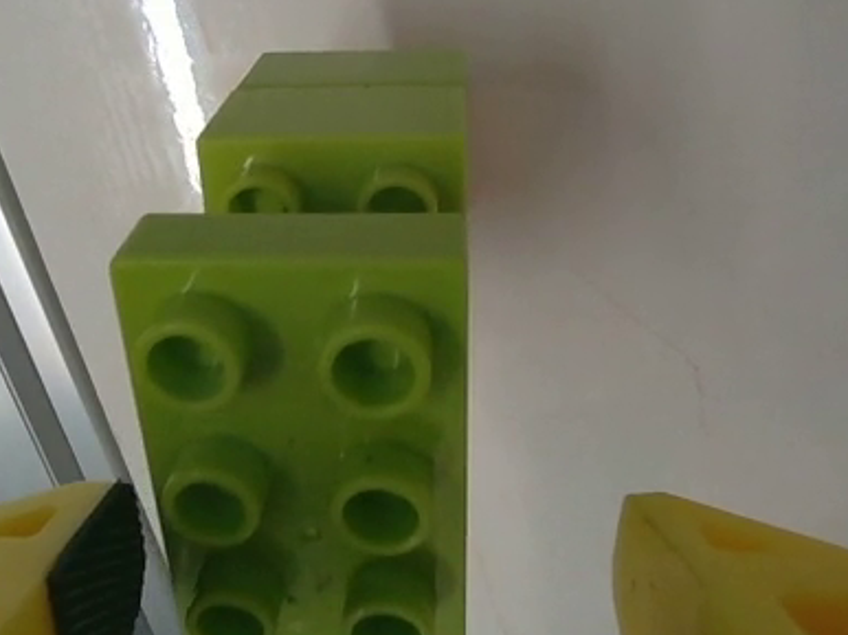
(1) Which direction, right or left, gets the small green brick @ [297, 343] over to the long green brick @ [429, 64]?
Solution: right
(2) If the robot picked up the long green brick @ [429, 64], which way would it have to carry it in the image to reach the small green brick @ [297, 343], down or up?
Solution: down
(3) To reach where the long green brick @ [429, 64] sits, must the small green brick @ [297, 343] move closer to the camera or farther from the camera?
Solution: farther
